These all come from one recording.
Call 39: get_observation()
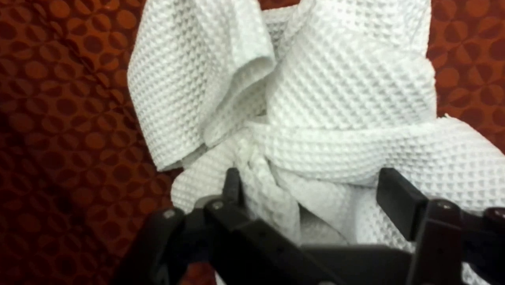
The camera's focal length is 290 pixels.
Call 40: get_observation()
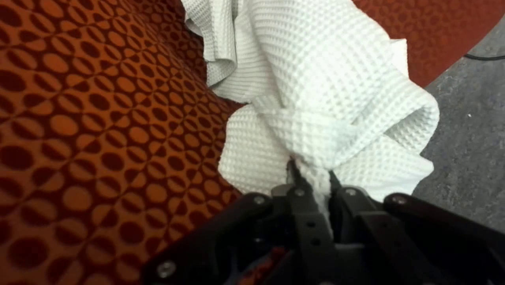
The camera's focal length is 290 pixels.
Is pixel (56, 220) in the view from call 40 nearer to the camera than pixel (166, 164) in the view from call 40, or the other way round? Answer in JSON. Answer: {"result": "pixel (56, 220) in the view from call 40"}
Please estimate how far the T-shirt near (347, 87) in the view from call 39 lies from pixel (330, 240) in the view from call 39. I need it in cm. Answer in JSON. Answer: {"result_cm": 8.2}
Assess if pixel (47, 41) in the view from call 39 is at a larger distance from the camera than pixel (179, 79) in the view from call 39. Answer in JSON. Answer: {"result": true}
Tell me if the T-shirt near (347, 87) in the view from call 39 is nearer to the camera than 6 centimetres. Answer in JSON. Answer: {"result": false}
